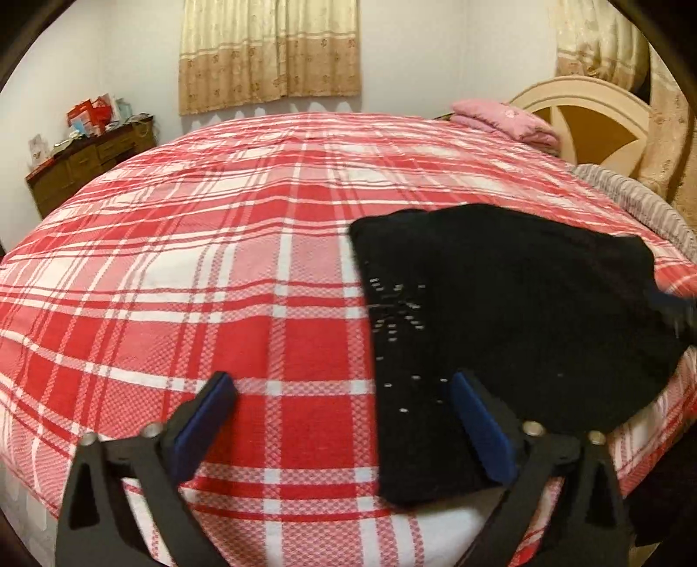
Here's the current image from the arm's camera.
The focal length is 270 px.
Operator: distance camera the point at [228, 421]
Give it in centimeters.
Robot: 10.1 cm.
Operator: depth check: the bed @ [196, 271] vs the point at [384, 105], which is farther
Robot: The point at [384, 105].
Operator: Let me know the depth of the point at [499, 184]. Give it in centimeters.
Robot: 31.5 cm.
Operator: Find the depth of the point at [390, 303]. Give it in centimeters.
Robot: 13.4 cm.
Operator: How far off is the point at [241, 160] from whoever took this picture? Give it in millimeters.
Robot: 356 mm.
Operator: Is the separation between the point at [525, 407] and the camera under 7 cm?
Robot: No.
